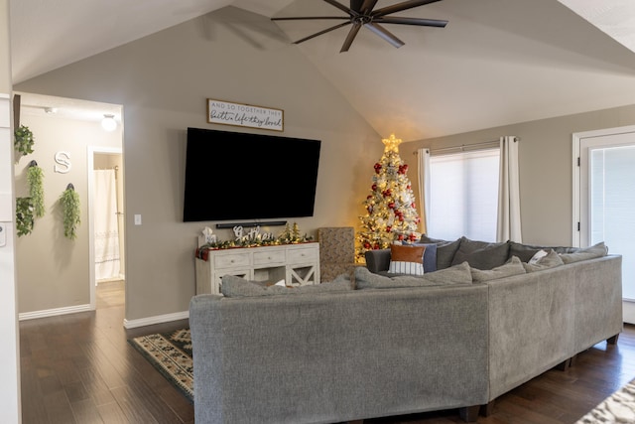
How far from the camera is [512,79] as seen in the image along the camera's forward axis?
4785 millimetres

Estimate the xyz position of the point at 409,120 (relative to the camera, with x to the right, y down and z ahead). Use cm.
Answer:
(150, -149, 641)

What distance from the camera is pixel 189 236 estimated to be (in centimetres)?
498

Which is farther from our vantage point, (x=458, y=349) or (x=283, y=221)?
(x=283, y=221)

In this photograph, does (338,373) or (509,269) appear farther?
(509,269)

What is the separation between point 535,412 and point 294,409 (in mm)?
1632

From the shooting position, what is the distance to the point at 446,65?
4996 millimetres

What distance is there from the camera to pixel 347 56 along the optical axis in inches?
226

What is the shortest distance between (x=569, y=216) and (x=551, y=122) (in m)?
1.24

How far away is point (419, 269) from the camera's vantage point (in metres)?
4.88

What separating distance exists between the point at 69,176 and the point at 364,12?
4.29 m

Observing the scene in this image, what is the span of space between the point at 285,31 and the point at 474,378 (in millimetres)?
5193

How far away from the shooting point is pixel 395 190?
6.25 metres

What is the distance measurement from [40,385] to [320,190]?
4328 mm

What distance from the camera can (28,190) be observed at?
4.78 meters

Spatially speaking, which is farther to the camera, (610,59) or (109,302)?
(109,302)

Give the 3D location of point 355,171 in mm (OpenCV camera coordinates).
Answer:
(660, -702, 6773)

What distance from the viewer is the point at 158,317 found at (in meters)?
4.73

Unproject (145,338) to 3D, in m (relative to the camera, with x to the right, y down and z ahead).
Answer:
(-1.79, 1.31, 4.09)

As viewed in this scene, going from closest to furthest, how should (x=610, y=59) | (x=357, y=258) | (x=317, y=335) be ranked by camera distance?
(x=317, y=335) < (x=610, y=59) < (x=357, y=258)

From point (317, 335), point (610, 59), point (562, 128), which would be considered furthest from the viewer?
point (562, 128)

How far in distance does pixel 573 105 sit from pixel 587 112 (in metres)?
0.18

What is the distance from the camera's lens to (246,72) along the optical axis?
5.49 m
